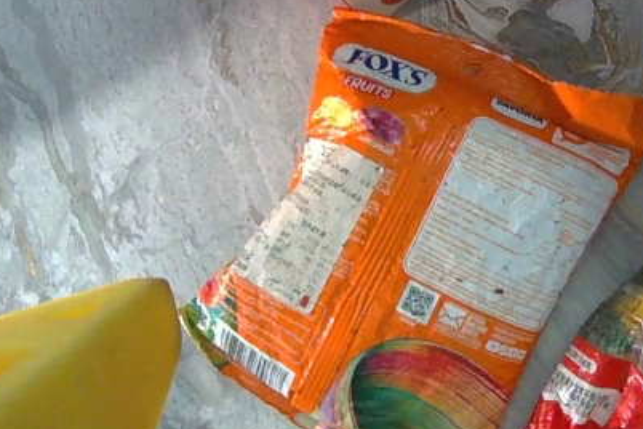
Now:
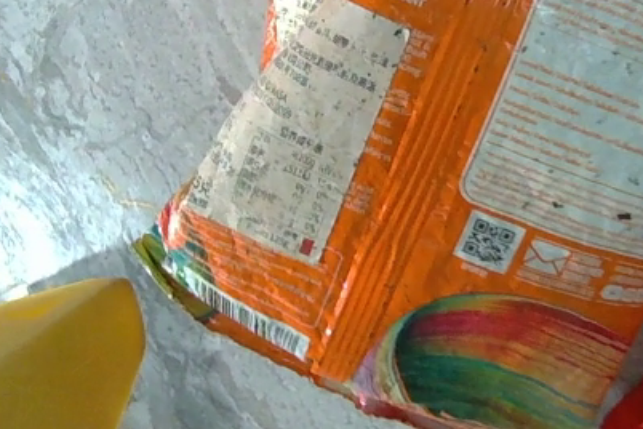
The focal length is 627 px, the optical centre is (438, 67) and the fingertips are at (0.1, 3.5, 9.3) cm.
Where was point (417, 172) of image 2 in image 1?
[379, 252]
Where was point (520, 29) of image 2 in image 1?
[444, 173]
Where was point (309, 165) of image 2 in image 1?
[315, 245]
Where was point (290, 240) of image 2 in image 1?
[295, 296]
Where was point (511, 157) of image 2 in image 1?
[434, 247]
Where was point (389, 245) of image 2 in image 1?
[356, 301]
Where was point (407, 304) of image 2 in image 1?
[363, 345]
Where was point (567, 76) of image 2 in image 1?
[468, 201]
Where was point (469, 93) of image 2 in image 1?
[413, 206]
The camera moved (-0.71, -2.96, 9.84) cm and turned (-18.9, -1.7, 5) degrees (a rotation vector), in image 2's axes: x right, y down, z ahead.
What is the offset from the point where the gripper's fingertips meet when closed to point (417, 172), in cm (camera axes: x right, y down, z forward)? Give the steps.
Match in image 1: (379, 252)
Lens distortion: small
Without the rotation = (379, 252) rotated by (18.9, 1.7, -5) degrees = (407, 44)
Parallax in y = 44 − 172 = -128 px
Pixels from centre = 44 − 67 = -23 px
Depth = (focal length × move down − pixels from centre × move ahead) / parallax = (627 × (-2.96) − (-23) × 9.84) / (-128) = (-1855.92 − (-226.32)) / (-128) = -1629.6 / (-128) = 12.7 cm
Right of the camera = (x − centre x) × depth / focal length = (417 − 438) × 12.7 / 627 = -0.4 cm
Down from the camera = (y − centre y) × depth / focal length = (172 − 67) × 12.7 / 627 = 2.1 cm
From the fingertips = (right, down, depth) − fingertips = (-0.4, 2.1, 12.7) − (0.1, 3.5, 9.3) = (-0.5, -1.4, 3.4) cm
Between the fingers? no
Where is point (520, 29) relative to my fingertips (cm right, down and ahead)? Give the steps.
Match in image 1: (444, 173)
Lens distortion: small
Without the rotation = (444, 173) rotated by (18.9, 1.7, -5) degrees = (463, -37)
Parallax in y = -37 − 29 = -66 px
Pixels from centre = -37 − 67 = -104 px
Depth = (focal length × move down − pixels from centre × move ahead) / parallax = (627 × (-2.96) − (-104) × 9.84) / (-66) = (-1855.92 − (-1023.36)) / (-66) = -832.56 / (-66) = 12.6 cm
Right of the camera = (x − centre x) × depth / focal length = (520 − 438) × 12.6 / 627 = 1.6 cm
Down from the camera = (y − centre y) × depth / focal length = (29 − 67) × 12.6 / 627 = -0.8 cm
From the fingertips = (right, down, depth) − fingertips = (1.6, -0.8, 12.6) − (0.1, 3.5, 9.3) = (1.5, -4.3, 3.3) cm
Between the fingers? no
